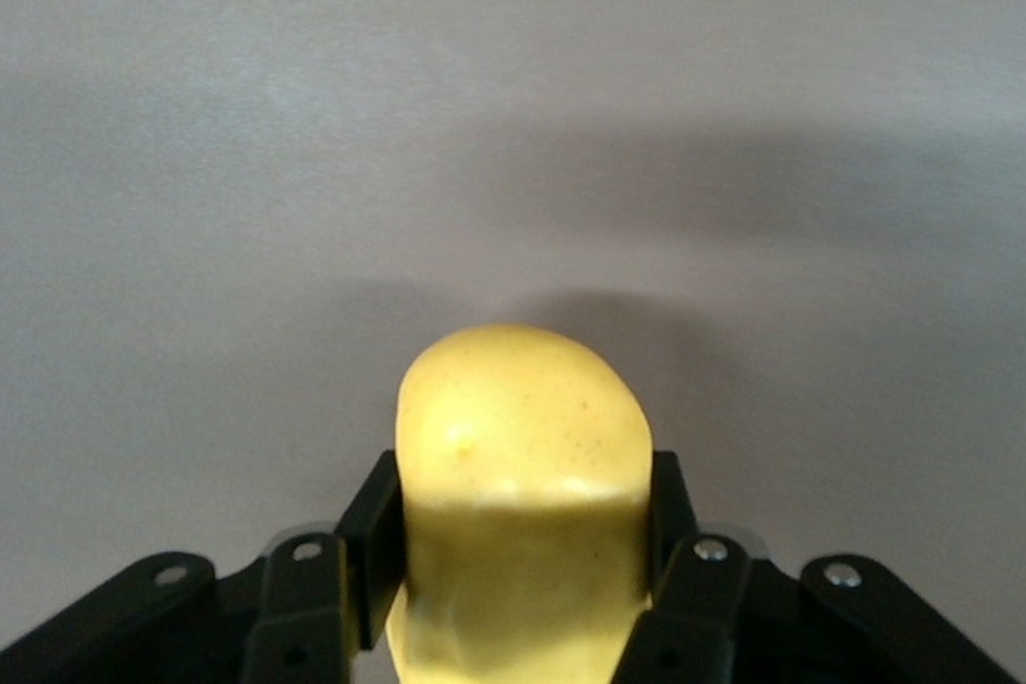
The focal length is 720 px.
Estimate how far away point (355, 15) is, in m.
0.19
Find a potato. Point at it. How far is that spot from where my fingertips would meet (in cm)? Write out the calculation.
Where the fingertips would meet: at (529, 519), depth ≈ 16.4 cm
Potato: at (524, 449), depth ≈ 12.7 cm
Forward = object depth - fingertip depth = 12.7 - 16.4 = -3.7 cm
Right of the fingertips ≈ 0.2 cm
Down from the fingertips ≈ -2.7 cm
Total distance = √(forward² + right² + down²) = √((-3.7)² + 0.2² + (-2.7)²) = 4.6 cm
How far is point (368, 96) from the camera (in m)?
0.19
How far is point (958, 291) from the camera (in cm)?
19.2
